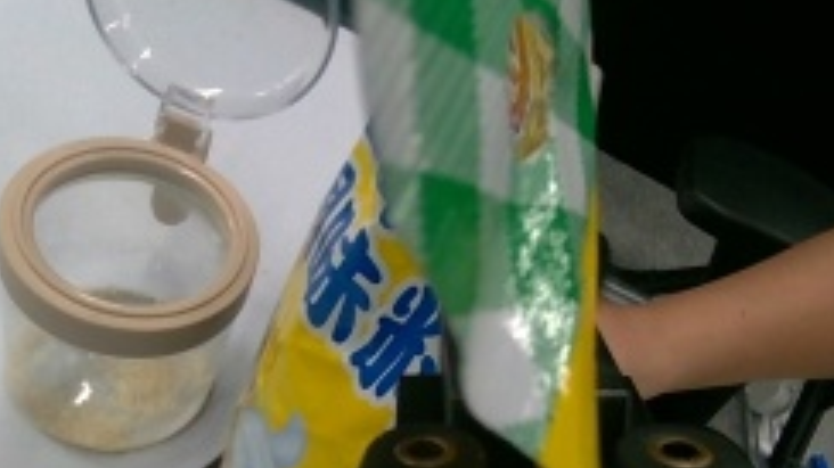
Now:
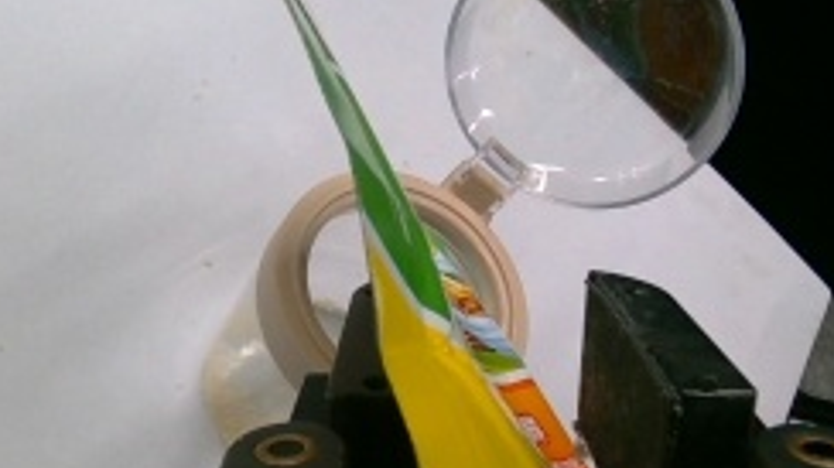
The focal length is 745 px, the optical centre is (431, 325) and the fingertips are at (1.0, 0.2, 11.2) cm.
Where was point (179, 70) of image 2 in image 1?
out of view
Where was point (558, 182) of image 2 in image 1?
[231, 102]
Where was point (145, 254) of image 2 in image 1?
out of view
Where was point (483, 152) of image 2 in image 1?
[168, 97]
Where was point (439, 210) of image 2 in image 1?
[149, 159]
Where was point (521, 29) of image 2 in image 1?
out of view
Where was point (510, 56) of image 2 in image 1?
out of view
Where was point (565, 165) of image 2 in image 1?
[235, 82]
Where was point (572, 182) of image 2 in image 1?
[247, 96]
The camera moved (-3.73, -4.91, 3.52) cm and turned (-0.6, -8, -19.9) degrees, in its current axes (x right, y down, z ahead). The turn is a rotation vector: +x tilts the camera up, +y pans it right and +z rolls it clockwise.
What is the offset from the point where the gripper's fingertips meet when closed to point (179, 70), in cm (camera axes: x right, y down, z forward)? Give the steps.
Match in image 1: out of view, so can't triangulate
Estimated depth ≈ 31.5 cm
Right of the camera = (x - centre x) · depth / focal length = (179 - 431) · 31.5 / 745 = -10.7 cm
Down from the camera = (y - centre y) · depth / focal length = (70 - 325) · 31.5 / 745 = -10.8 cm
Offset = (right, down, depth) - fingertips = (-10.7, -10.8, 31.5) - (1.0, 0.2, 11.2) = (-11.7, -11.0, 20.3) cm
Between the fingers? no
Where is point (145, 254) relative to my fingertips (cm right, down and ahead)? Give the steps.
Match in image 1: out of view, so can't triangulate
Estimated depth ≈ 27.7 cm
Right of the camera = (x - centre x) · depth / focal length = (145 - 431) · 27.7 / 745 = -10.6 cm
Down from the camera = (y - centre y) · depth / focal length = (254 - 325) · 27.7 / 745 = -2.6 cm
Offset = (right, down, depth) - fingertips = (-10.6, -2.6, 27.7) - (1.0, 0.2, 11.2) = (-11.6, -2.8, 16.5) cm
Between the fingers? no
